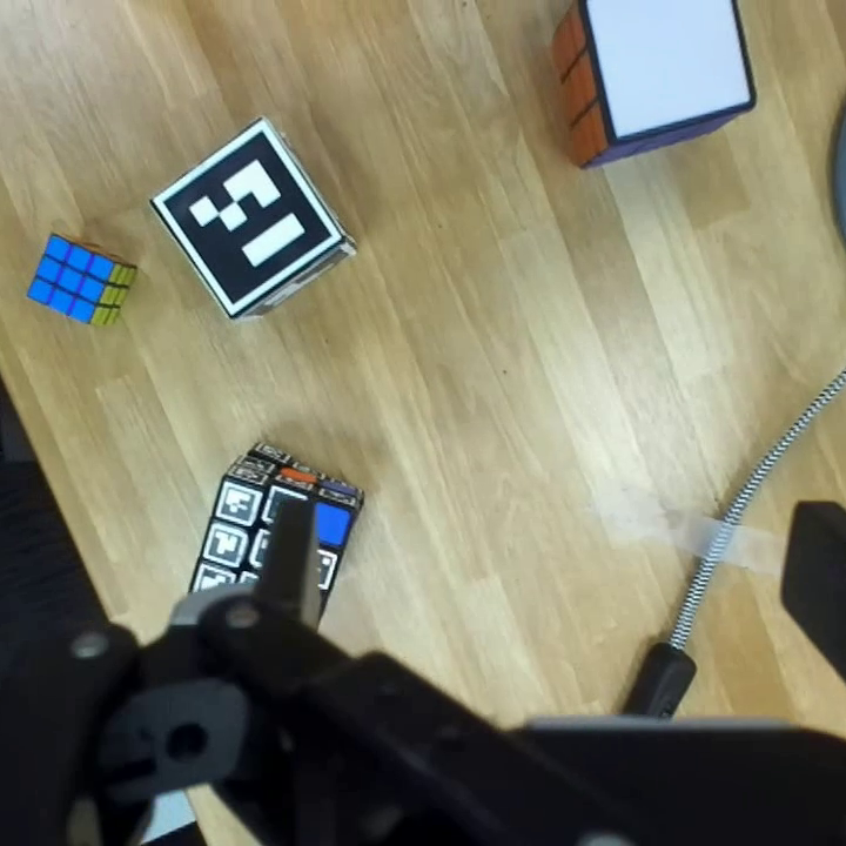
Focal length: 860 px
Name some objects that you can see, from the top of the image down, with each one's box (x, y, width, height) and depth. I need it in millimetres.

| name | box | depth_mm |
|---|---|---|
| large white-faced Rubik's cube | [552, 0, 204, 167] | 312 |
| black and white marker cube | [153, 118, 202, 202] | 328 |
| small blue Rubik's cube | [28, 235, 109, 90] | 360 |
| large white-faced Rubik's cube | [190, 443, 174, 164] | 340 |
| clear tape strip | [600, 491, 186, 86] | 393 |

